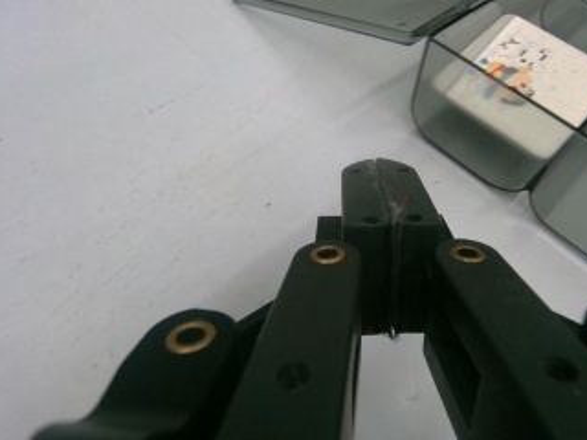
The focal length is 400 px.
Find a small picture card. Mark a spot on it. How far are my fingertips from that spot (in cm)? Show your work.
Where the fingertips would meet: pixel (371, 203), depth ≈ 10.8 cm
Small picture card: pixel (542, 70), depth ≈ 16.8 cm
Ahead = object depth - fingertip depth = 16.8 - 10.8 = 6.0 cm
Right of the fingertips ≈ 7.5 cm
Down from the fingertips ≈ -5.9 cm
Total distance = √(ahead² + right² + down²) = √(6.0² + 7.5² + (-5.9)²) = 11.3 cm
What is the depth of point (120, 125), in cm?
16.2
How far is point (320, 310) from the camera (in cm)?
6.4
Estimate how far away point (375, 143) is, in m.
0.173
